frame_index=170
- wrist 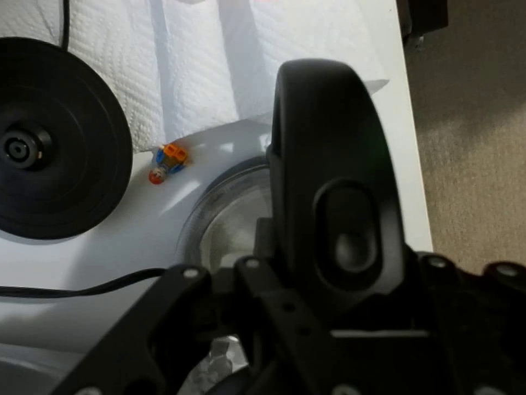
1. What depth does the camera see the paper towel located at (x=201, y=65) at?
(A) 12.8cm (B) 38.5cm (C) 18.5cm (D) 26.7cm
D
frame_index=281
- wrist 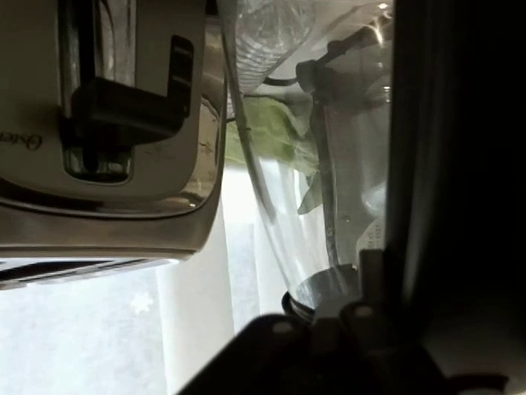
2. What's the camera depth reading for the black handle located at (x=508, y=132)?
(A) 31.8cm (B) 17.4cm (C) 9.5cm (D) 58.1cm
C
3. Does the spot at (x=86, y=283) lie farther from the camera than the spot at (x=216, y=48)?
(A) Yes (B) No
A
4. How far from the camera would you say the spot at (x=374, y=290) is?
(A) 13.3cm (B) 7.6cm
A
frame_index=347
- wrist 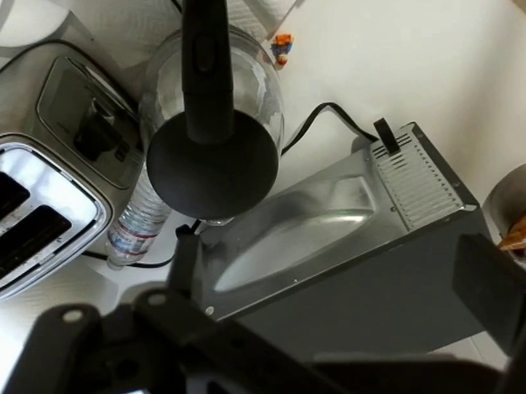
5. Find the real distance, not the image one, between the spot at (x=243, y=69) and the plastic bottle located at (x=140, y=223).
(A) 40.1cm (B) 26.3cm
B
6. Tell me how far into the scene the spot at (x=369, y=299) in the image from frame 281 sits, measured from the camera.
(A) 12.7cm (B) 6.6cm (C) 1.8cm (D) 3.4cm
A
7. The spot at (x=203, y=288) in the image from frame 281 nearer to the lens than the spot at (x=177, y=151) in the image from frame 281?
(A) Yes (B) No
B
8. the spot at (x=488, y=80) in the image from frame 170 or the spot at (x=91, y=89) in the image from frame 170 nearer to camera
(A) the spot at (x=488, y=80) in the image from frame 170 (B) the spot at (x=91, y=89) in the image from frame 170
B
